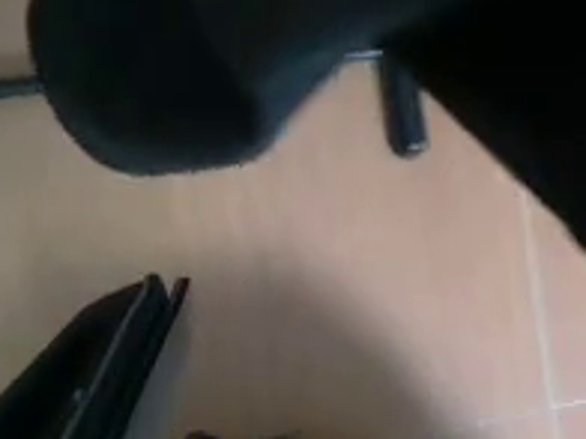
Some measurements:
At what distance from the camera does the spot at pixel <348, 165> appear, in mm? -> Its depth is about 1174mm.
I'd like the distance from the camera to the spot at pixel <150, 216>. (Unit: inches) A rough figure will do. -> I'd say 45in.
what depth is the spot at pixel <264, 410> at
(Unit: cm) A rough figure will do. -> Around 113cm.
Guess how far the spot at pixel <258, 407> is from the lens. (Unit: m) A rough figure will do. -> About 1.13m.
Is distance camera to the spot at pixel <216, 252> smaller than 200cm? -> yes
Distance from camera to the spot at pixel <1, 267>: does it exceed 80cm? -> yes
